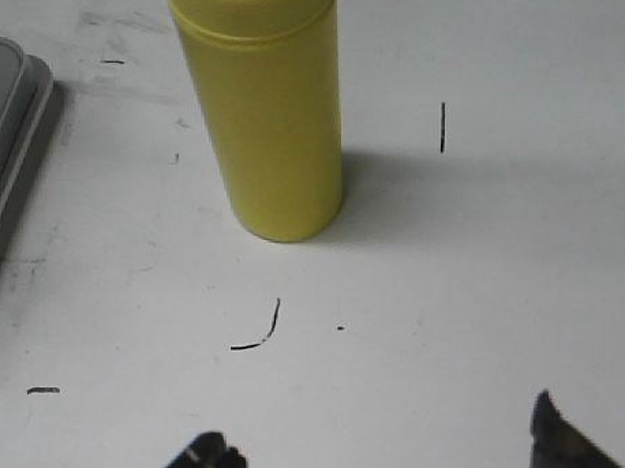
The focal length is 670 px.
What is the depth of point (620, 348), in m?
0.343
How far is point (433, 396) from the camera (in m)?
0.331
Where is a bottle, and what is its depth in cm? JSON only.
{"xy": [258, 38], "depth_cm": 24.0}
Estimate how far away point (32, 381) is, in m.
0.330
